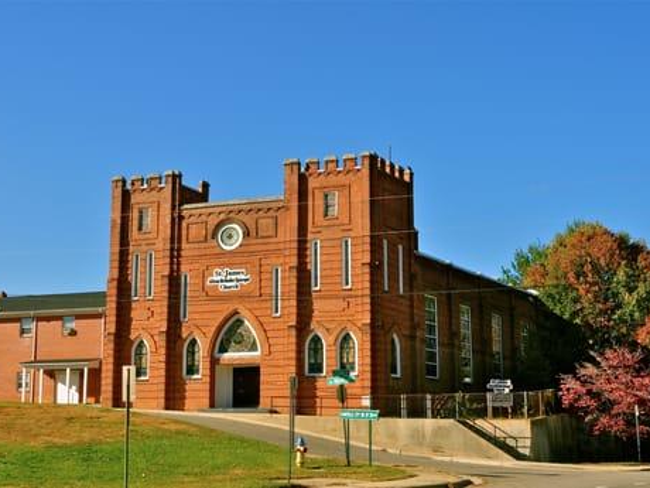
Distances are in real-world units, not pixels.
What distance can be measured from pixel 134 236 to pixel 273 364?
1008cm

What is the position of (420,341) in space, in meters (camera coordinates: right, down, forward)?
(4.68, 4.79, 50.31)

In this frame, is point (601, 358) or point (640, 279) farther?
point (640, 279)

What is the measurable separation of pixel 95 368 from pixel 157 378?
888cm

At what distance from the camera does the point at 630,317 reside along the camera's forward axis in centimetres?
6096

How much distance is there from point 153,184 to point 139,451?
73.2 ft

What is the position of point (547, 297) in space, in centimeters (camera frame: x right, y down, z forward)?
(1389, 335, 6418)

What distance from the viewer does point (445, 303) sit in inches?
2169

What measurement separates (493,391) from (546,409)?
14.1 ft

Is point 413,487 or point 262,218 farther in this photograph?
point 262,218

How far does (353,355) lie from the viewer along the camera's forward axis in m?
46.2

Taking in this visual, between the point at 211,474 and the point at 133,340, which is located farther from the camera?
the point at 133,340

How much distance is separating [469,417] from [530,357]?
15.5 meters

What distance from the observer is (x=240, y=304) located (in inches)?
1913

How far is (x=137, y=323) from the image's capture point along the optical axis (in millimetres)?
50221

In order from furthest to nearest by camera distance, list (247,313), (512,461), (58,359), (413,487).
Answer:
(58,359), (247,313), (512,461), (413,487)

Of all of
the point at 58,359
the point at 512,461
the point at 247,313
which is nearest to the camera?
the point at 512,461

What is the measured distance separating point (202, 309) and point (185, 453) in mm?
18140

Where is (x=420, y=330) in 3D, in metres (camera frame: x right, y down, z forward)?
(4.70, 4.25, 50.47)

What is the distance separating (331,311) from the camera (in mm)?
46903

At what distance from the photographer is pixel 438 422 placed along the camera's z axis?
40868mm

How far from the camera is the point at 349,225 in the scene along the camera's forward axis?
47.3 m

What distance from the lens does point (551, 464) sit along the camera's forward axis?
41157mm
